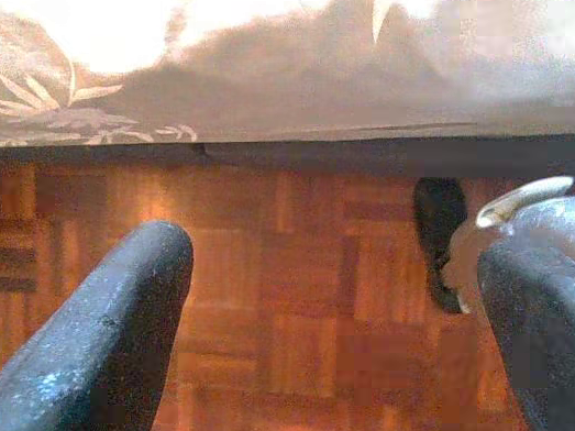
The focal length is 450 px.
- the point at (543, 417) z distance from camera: 7.5 centimeters
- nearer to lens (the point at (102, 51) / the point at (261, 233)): the point at (102, 51)
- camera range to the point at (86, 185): 72.6 centimeters
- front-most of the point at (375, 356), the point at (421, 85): the point at (421, 85)
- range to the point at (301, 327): 69.2 centimeters
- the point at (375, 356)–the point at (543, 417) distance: 63.7 centimeters
